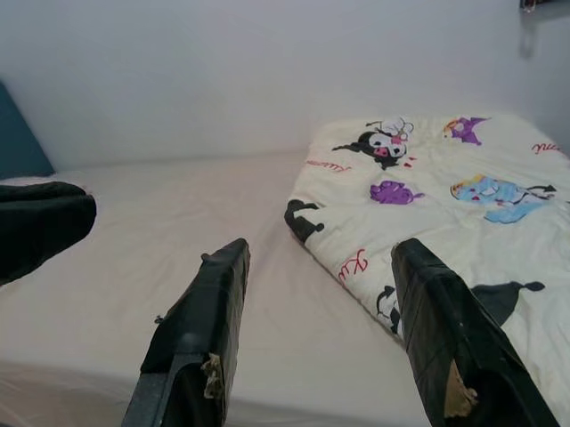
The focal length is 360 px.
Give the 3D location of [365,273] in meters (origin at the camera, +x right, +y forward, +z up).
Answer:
(0.131, 0.579, -0.103)

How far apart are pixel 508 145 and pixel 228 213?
72.0cm

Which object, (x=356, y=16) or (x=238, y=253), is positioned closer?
(x=238, y=253)

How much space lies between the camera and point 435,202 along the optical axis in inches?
29.07

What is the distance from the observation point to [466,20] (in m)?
0.920

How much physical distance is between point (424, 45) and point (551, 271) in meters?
0.750

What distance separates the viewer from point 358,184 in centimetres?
84.5

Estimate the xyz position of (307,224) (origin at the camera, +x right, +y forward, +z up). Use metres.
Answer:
(0.047, 0.713, -0.030)

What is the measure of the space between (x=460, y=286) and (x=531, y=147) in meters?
0.959

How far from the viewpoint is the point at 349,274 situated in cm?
60.4

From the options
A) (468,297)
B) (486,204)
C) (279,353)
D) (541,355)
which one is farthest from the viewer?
(486,204)

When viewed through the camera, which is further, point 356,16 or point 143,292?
point 356,16

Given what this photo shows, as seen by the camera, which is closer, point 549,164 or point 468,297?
point 468,297

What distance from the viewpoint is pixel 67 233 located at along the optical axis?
0.145 metres

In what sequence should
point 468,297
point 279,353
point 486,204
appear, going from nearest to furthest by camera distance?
point 468,297, point 279,353, point 486,204

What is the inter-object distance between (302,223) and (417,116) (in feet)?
1.893

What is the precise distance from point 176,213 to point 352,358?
661 mm

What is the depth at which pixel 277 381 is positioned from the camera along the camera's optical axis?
0.520m

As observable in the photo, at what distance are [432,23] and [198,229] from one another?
31.99 inches

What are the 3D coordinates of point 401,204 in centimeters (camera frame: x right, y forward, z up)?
(24.5, 75.0, 1.1)

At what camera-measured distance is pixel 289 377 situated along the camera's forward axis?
519mm

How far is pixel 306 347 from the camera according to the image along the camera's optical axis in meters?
0.553

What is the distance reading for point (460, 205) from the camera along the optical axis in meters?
0.717
